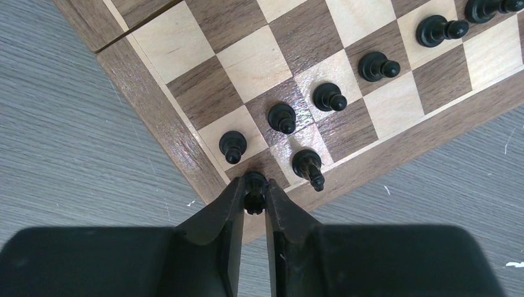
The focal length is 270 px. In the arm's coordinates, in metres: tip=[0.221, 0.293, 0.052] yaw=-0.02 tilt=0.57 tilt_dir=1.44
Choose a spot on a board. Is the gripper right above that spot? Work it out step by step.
Board: at (228, 57)
Going straight down, the gripper lands at: (253, 182)
Error right in the picture ~ -0.012 m
Error up in the picture ~ 0.068 m
Picture right, in the arm's axes = (cos(yaw), sin(yaw)) = (cos(-0.02), sin(-0.02)) = (1.000, -0.020)
Picture up, in the arm's axes = (-sin(yaw), cos(yaw)) = (0.020, 1.000)
Move = error right * picture right + error up * picture up = -0.012 * (1.000, -0.020) + 0.068 * (0.020, 1.000) = (-0.011, 0.068) m
Target = tip + move = (0.221, 0.293) + (-0.011, 0.068) = (0.210, 0.361) m
Length of the move = sqrt((-0.011)**2 + 0.068**2) = 0.069 m
Lined up (within 0.02 m)? 0.069 >= 0.02, so no
